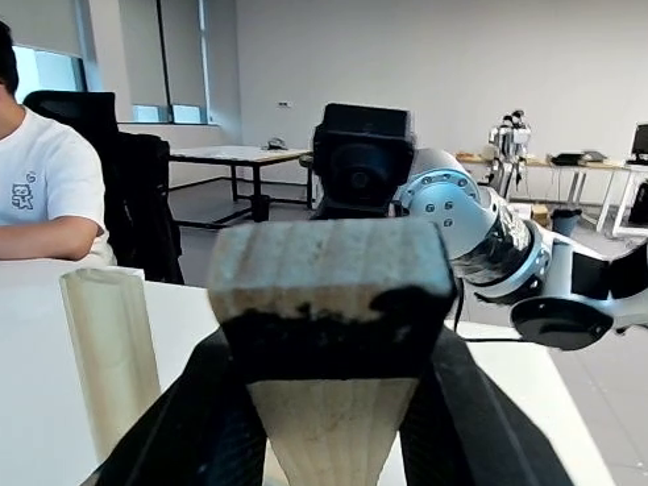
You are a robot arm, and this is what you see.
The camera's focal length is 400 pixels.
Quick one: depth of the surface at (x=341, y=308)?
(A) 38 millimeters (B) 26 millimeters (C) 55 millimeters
C
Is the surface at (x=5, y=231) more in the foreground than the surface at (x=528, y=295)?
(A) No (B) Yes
A
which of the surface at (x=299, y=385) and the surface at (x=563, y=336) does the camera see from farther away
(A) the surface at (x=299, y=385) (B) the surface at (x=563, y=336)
B
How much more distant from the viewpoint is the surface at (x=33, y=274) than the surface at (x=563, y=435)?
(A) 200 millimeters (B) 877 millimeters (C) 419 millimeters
C
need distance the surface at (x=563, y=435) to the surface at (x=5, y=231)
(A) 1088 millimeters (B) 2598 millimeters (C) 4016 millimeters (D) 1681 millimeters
A
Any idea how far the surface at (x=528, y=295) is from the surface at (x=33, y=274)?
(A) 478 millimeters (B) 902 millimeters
B
